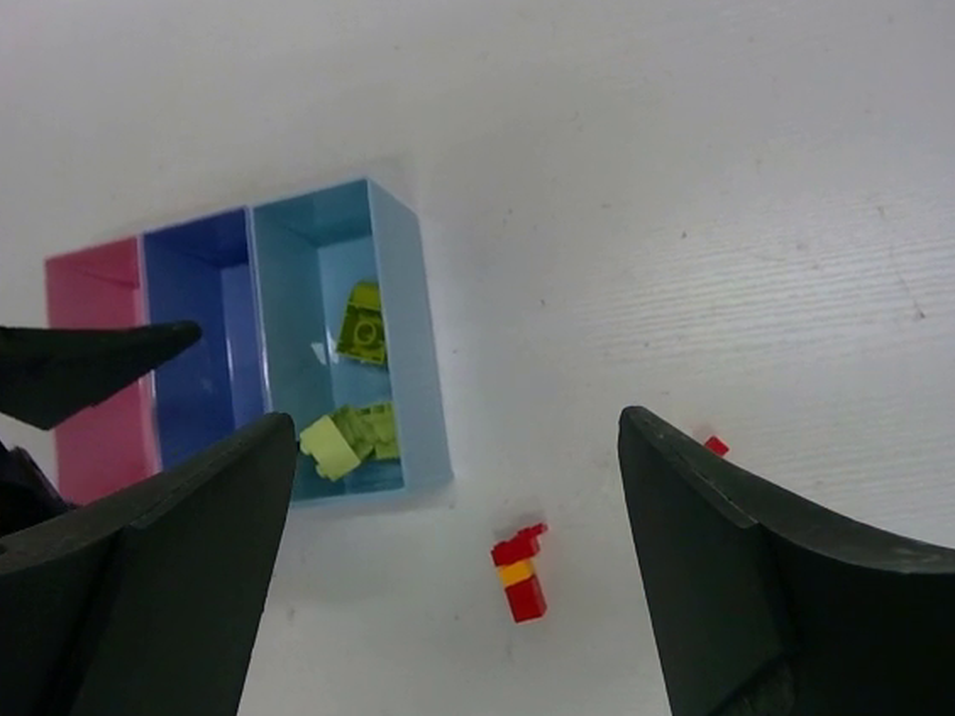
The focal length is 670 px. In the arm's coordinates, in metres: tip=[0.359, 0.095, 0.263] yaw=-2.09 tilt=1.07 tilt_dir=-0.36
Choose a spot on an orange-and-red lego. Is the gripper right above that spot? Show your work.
Orange-and-red lego: pixel (512, 554)
Where the gripper would land: (594, 441)
Offset right in the picture ≈ -0.045 m
Offset up in the picture ≈ -0.060 m
Picture right, in the arm's axes = (cos(yaw), sin(yaw)) = (cos(-2.09), sin(-2.09)) = (-0.496, -0.868)
Picture up, in the arm's axes = (-sin(yaw), cos(yaw)) = (0.868, -0.496)
Move = offset right × picture right + offset up × picture up = -0.045 × (-0.496, -0.868) + (-0.060) × (0.868, -0.496) = (-0.030, 0.069) m
New position = tip + move = (0.359, 0.095) + (-0.030, 0.069) = (0.329, 0.164) m
Distance to move = √((-0.030)² + 0.069²) = 0.075 m
Lined up (within 0.02 m)? 0.075 ≥ 0.02, so no
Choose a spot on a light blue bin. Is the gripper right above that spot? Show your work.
Light blue bin: pixel (331, 239)
Where the gripper would land: (594, 441)
Offset right in the picture ≈ -0.154 m
Offset up in the picture ≈ 0.127 m
Picture right, in the arm's axes = (cos(yaw), sin(yaw)) = (cos(-2.09), sin(-2.09)) = (-0.496, -0.868)
Picture up, in the arm's axes = (-sin(yaw), cos(yaw)) = (0.868, -0.496)
Move = offset right × picture right + offset up × picture up = -0.154 × (-0.496, -0.868) + 0.127 × (0.868, -0.496) = (0.187, 0.071) m
New position = tip + move = (0.359, 0.095) + (0.187, 0.071) = (0.546, 0.166) m
Distance to move = √(0.187² + 0.071²) = 0.200 m
Lined up (within 0.02 m)? 0.200 ≥ 0.02, so no
